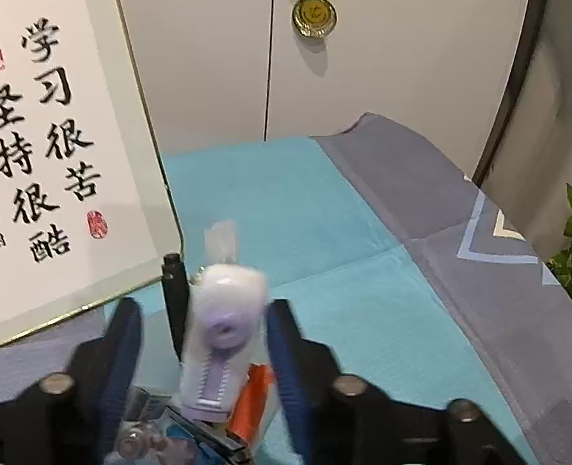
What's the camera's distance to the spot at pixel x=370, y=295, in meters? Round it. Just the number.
0.30
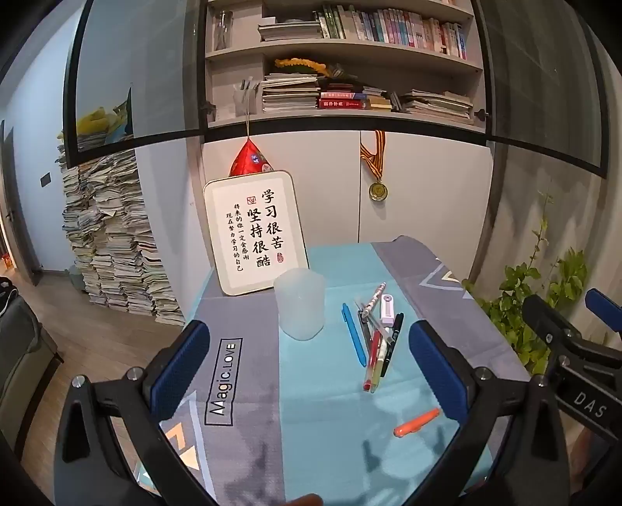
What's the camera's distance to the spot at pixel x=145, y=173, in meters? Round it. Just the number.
0.65
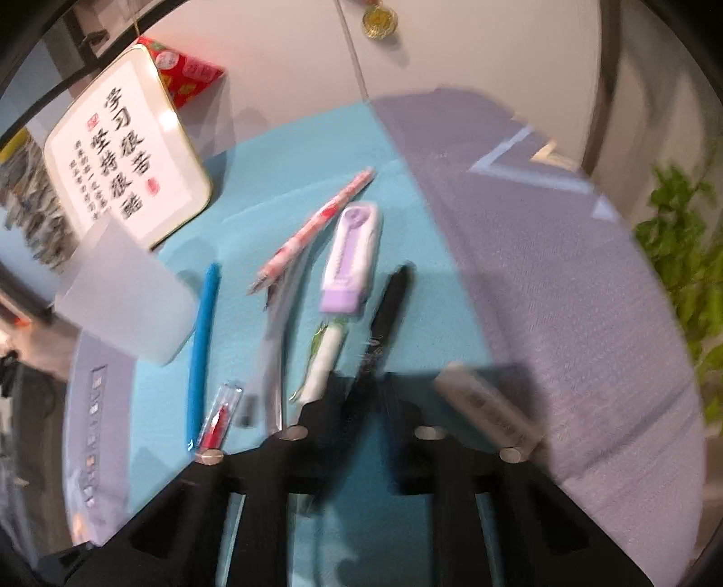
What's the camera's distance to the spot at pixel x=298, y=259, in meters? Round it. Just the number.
0.16
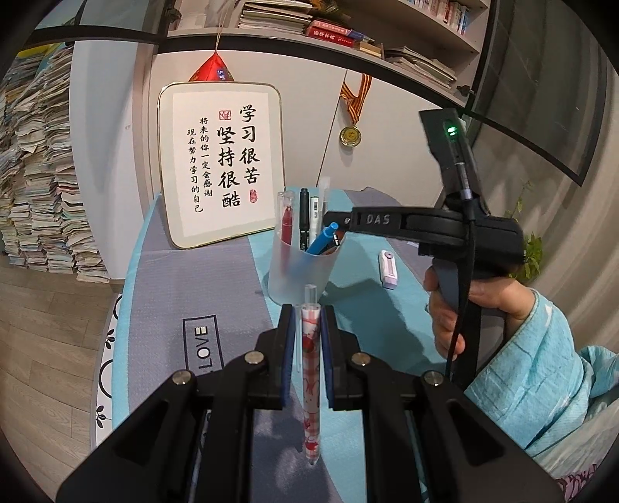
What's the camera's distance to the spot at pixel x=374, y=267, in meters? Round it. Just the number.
0.37
